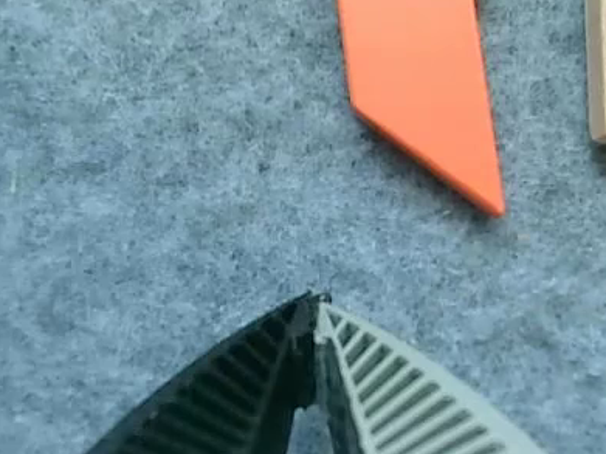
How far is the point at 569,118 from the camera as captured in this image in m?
0.13

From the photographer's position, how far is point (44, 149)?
14.0 cm

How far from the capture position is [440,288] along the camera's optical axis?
133 millimetres

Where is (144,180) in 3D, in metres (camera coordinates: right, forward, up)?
(-0.031, 0.139, 0.009)

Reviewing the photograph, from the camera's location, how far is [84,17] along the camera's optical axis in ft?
0.46

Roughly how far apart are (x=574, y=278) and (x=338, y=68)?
61 mm

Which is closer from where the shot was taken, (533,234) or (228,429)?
(228,429)

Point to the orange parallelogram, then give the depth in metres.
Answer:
(411, 67), 0.126 metres

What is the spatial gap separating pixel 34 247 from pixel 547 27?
0.11m

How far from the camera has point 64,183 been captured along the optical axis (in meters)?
0.14

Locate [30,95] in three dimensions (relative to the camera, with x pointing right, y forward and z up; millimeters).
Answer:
(-53, 141, 26)

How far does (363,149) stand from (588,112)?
4.4 cm

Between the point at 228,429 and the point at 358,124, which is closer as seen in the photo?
the point at 228,429

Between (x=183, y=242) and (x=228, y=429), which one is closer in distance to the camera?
(x=228, y=429)

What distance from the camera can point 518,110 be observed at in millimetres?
133

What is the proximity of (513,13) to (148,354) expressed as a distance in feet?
0.32

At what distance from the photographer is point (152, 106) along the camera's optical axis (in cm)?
13.9

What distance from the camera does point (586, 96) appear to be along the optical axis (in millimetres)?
133
